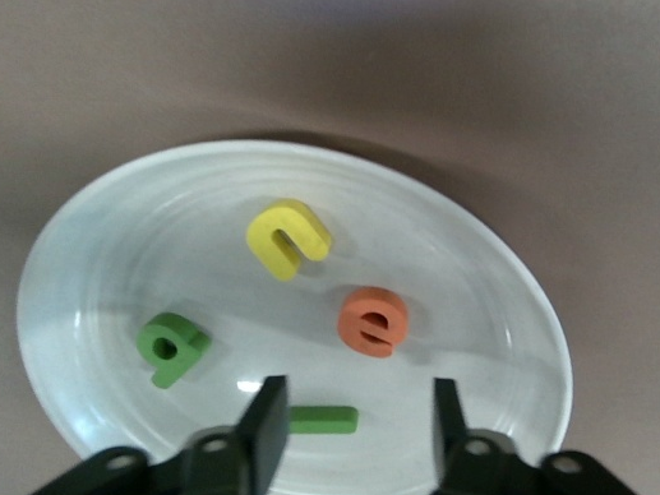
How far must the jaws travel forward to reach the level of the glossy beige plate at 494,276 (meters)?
0.005 m
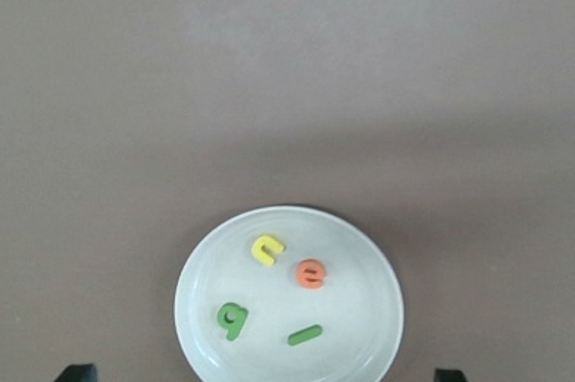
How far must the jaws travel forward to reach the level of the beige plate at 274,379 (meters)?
0.338 m
